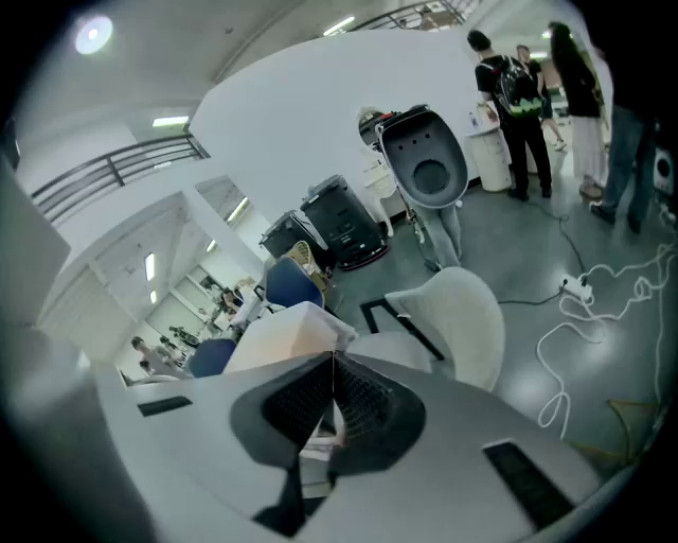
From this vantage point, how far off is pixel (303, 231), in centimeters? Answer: 218
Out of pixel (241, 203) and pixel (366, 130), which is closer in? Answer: pixel (366, 130)
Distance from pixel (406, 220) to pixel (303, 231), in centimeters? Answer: 148
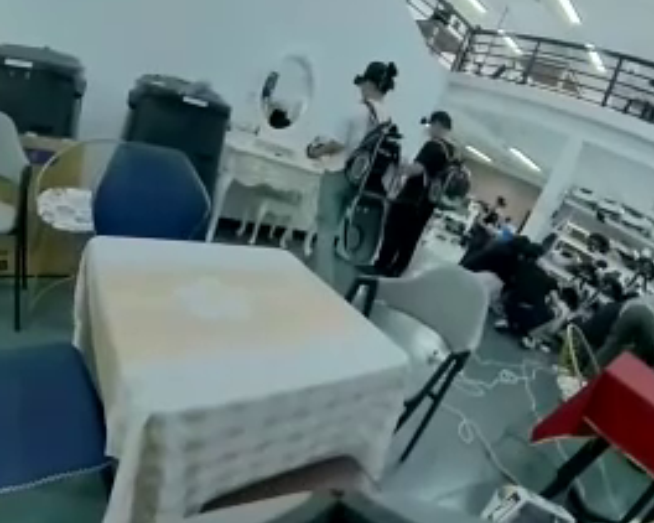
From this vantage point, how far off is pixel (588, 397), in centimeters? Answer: 115
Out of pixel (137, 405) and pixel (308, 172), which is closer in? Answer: pixel (137, 405)
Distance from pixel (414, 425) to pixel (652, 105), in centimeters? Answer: 507
